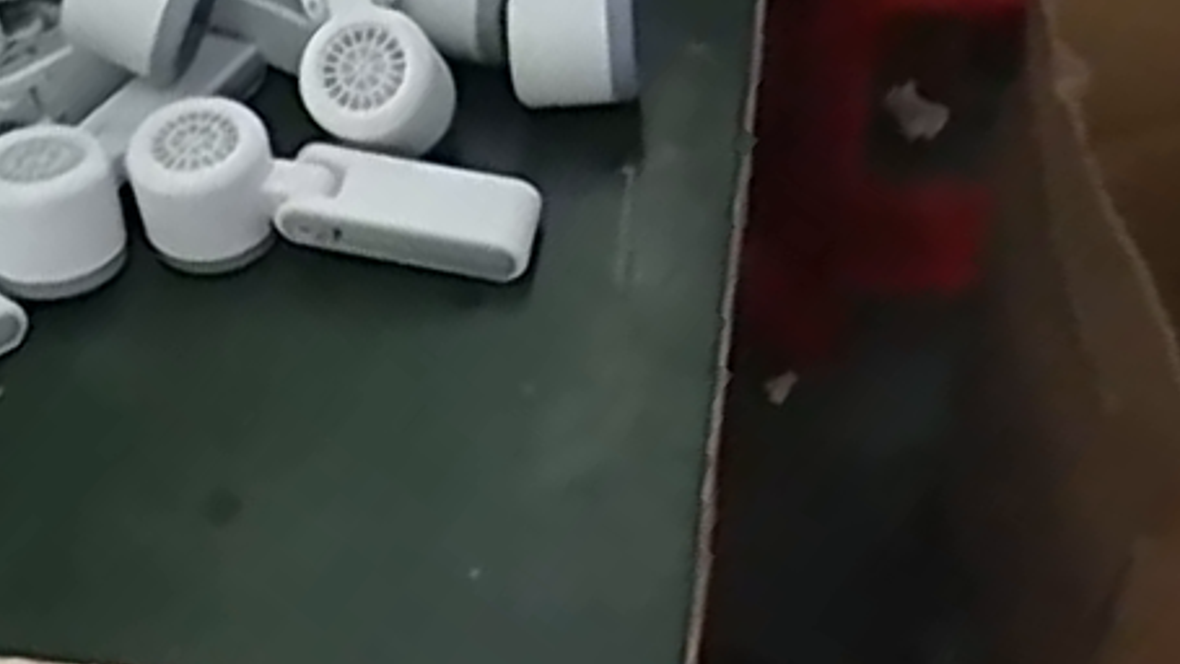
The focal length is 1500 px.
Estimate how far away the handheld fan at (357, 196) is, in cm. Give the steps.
Edges: (130, 182), (541, 196)
True size: about 17.1 cm
Size in the image = sqrt((541 - 130)^2 + (196 - 182)^2) = 411 px
Depth = focal length * true size / size in the image = 1500 * 17.1 / 411 = 62.4 cm
